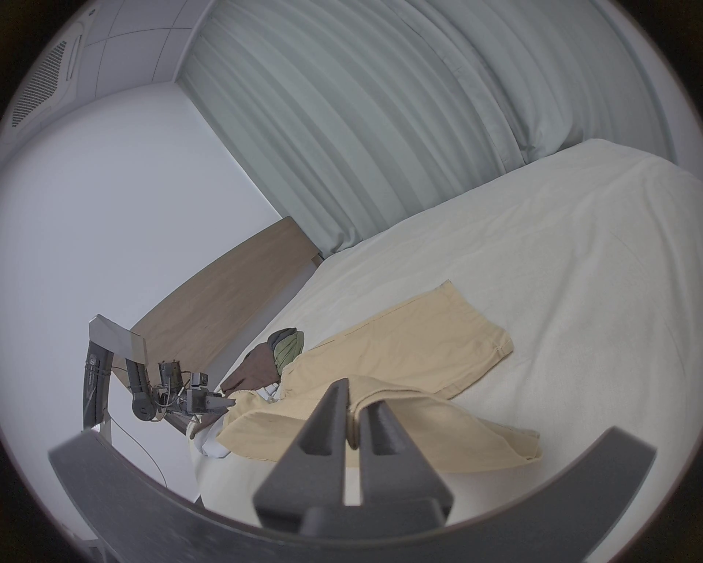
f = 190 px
Question: How far off is the surface at (419, 261) from the surface at (395, 219)? (in centimeters)
Answer: 68.7

Question: Please tell me the depth of the surface at (291, 389) as seen from the camera. (in centimeters)
Answer: 38.2

Question: Need depth of the surface at (395, 219) from the camera. (in centimeters)
Answer: 115.8

